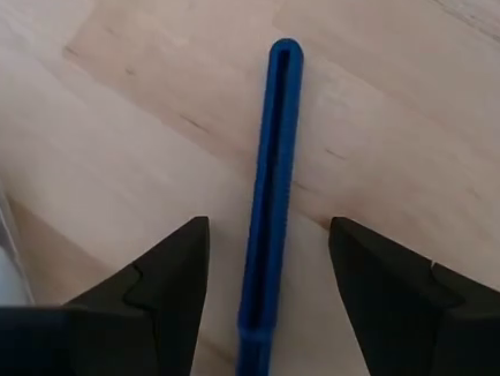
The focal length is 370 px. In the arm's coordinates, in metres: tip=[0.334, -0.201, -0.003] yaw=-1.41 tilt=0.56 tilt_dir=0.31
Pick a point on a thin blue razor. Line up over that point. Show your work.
Thin blue razor: at (277, 192)
Where the gripper would land: (272, 236)
Gap right in the picture ≈ 0.002 m
Gap up in the picture ≈ 0.012 m
Picture right, in the arm's axes = (cos(yaw), sin(yaw)) = (cos(-1.41), sin(-1.41)) = (0.160, -0.987)
Picture up, in the arm's axes = (-sin(yaw), cos(yaw)) = (0.987, 0.160)
Move = gap right × picture right + gap up × picture up = 0.002 × (0.160, -0.987) + 0.012 × (0.987, 0.160) = (0.012, 0.000) m
Goal = tip + move = (0.334, -0.201) + (0.012, 0.000) = (0.346, -0.201) m
Length of the move = √(0.012² + 0.000²) = 0.012 m
Lined up before the move (within 0.02 m)? 0.012 < 0.02, so yes
